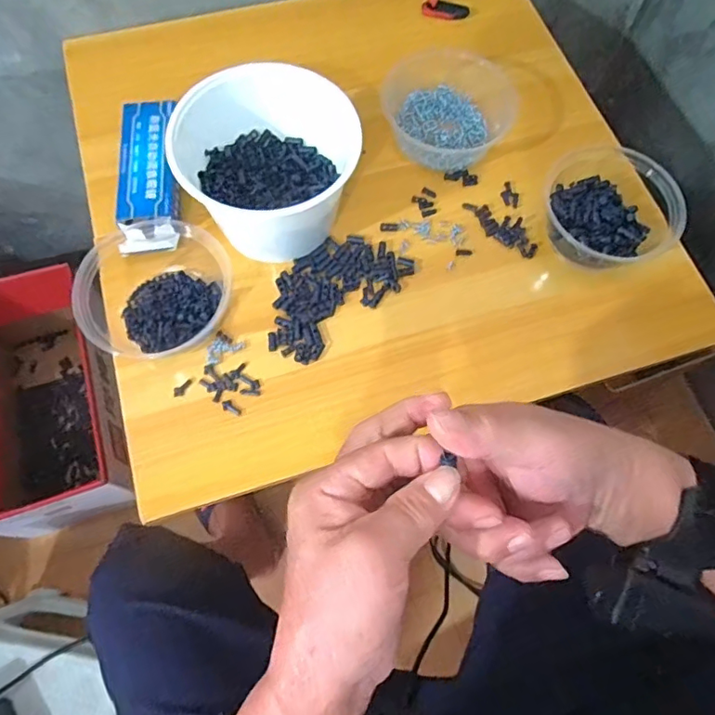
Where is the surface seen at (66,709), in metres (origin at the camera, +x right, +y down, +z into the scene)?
(-0.338, 0.409, 0.617)

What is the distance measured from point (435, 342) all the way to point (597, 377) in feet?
0.524

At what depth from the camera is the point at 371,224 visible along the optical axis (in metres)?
0.563

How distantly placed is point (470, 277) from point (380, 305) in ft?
0.324

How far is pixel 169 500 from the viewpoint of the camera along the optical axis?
46.9cm

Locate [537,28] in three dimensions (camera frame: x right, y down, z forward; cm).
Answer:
(22.7, -41.7, 67.2)

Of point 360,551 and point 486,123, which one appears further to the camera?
point 486,123

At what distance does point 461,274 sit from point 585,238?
0.120 meters

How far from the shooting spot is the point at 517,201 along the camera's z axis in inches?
22.57

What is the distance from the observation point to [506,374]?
50.9 cm

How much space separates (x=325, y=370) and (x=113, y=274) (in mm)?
238

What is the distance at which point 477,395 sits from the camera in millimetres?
499

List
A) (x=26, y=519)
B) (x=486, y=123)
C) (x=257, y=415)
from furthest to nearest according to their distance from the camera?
(x=26, y=519) > (x=486, y=123) > (x=257, y=415)

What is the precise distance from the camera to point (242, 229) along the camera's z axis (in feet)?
1.622

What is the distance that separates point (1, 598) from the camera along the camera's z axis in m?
0.904

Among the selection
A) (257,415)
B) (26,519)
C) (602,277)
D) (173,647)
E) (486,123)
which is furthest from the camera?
(26,519)

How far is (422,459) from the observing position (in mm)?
258

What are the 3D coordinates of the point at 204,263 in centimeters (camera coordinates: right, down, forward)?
(-15.4, -9.5, 53.7)

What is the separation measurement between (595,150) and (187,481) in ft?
1.801

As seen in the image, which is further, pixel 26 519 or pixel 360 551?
pixel 26 519

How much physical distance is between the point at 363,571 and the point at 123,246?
435 mm

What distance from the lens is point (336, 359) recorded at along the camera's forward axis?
51.2 cm

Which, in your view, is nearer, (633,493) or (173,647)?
(633,493)
